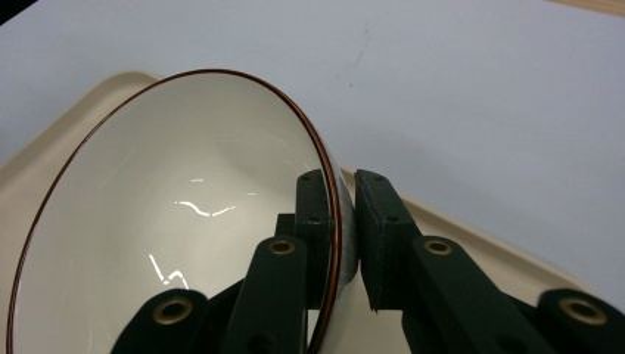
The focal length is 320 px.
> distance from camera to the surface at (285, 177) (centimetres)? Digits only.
11.9
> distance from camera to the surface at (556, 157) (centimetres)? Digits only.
19.9
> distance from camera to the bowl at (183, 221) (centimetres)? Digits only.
13.3
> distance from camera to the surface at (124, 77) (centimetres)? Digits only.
26.2
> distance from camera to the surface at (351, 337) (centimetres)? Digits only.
16.2
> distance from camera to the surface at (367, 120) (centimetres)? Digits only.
22.8
